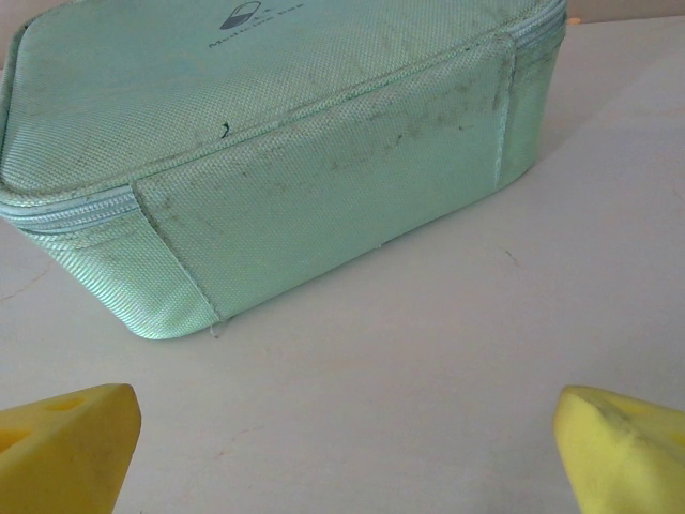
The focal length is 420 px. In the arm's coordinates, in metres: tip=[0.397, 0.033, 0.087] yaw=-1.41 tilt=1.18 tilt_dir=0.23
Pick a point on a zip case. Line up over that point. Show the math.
Zip case: at (268, 140)
Going straight down, the gripper lands at: (375, 484)
Gap right in the picture ≈ -0.031 m
Gap up in the picture ≈ 0.102 m
Picture right, in the arm's axes = (cos(yaw), sin(yaw)) = (cos(-1.41), sin(-1.41)) = (0.160, -0.987)
Picture up, in the arm's axes = (-sin(yaw), cos(yaw)) = (0.987, 0.160)
Move = gap right * picture right + gap up * picture up = -0.031 * (0.160, -0.987) + 0.102 * (0.987, 0.160) = (0.096, 0.047) m
New position = tip + move = (0.397, 0.033) + (0.096, 0.047) = (0.493, 0.080) m
Distance to move = sqrt(0.096^2 + 0.047^2) = 0.107 m
Lined up to begin with (within 0.02 m)? 0.107 >= 0.02, so no
